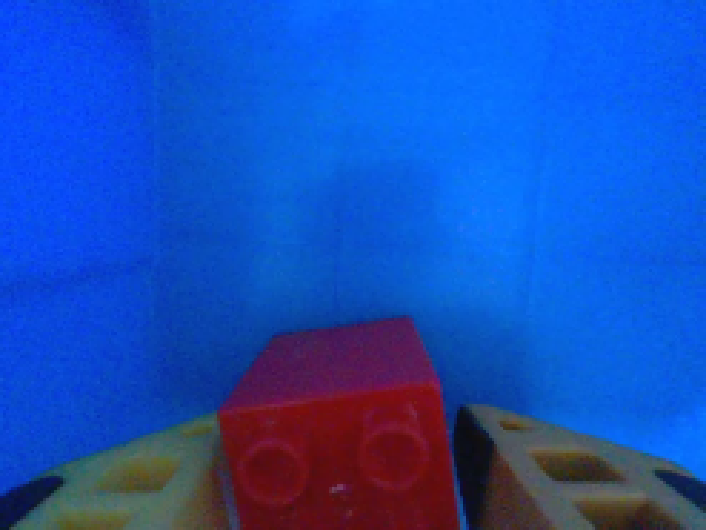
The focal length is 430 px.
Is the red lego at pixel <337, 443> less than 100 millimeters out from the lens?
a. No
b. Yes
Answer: b
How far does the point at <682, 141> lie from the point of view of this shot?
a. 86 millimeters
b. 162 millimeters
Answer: a
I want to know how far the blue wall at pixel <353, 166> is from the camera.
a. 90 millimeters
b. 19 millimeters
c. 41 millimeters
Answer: a
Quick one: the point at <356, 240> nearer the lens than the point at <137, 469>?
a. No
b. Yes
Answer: a
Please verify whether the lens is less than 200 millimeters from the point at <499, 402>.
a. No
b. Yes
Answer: b
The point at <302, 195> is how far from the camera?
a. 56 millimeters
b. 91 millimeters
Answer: b
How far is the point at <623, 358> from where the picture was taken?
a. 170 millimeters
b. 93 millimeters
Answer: b
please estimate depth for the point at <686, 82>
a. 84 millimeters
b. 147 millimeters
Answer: a
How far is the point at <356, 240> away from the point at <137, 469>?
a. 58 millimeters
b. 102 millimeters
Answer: a
